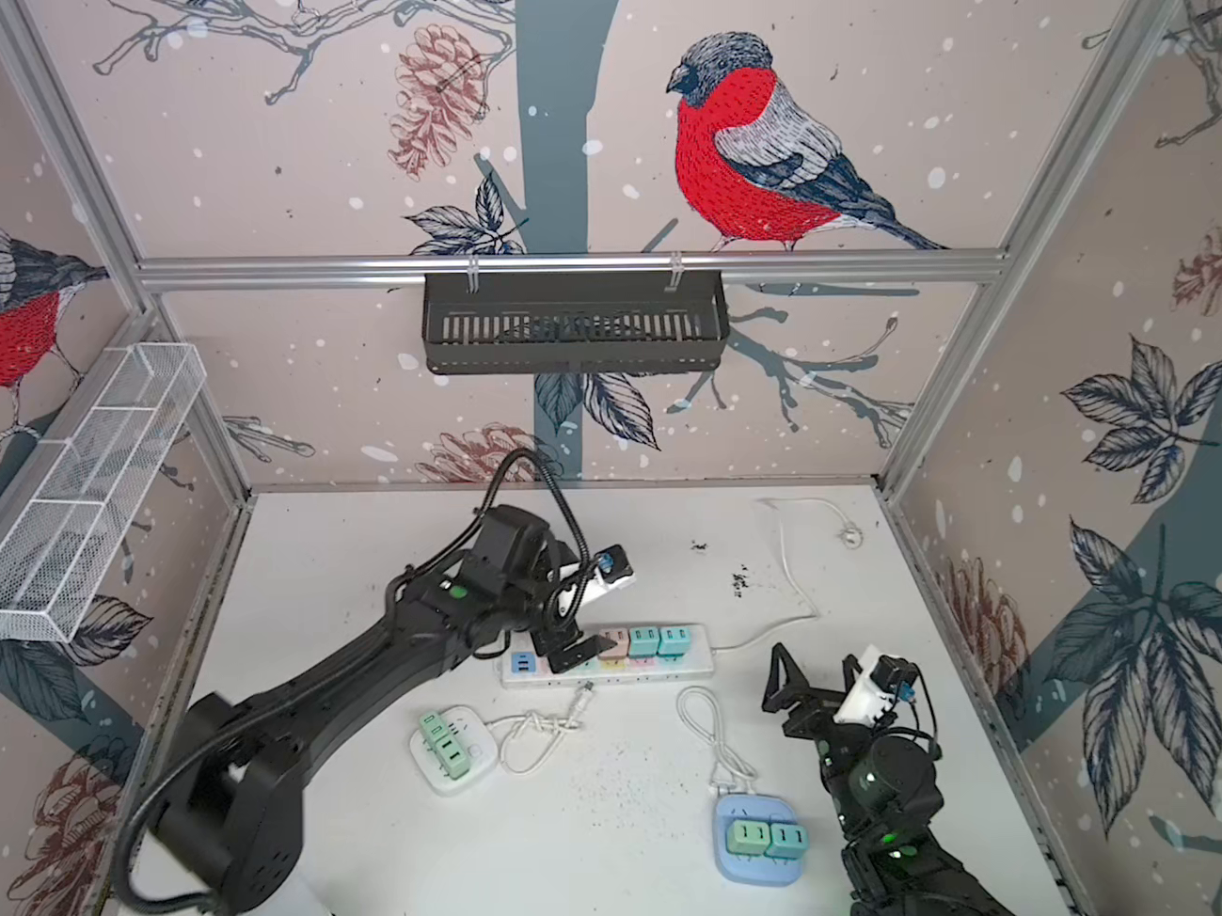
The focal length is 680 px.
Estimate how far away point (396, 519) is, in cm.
120.6
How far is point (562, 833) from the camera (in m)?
0.865
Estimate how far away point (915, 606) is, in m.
1.073
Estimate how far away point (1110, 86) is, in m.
0.766
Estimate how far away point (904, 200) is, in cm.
90.3
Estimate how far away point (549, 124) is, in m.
0.842
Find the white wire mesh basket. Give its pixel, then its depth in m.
(70, 511), 0.778 m
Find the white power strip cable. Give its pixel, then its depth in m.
(777, 592), 1.083 m
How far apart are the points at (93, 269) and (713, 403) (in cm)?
93.2
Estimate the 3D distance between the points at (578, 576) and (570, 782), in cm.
33.3
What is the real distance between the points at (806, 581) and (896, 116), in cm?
63.7
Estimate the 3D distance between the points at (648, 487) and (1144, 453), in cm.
69.1
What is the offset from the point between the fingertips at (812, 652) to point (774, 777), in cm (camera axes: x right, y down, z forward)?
-2.1, 17.2, 6.6
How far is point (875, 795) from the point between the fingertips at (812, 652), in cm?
21.2
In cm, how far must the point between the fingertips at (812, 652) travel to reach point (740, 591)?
27.0
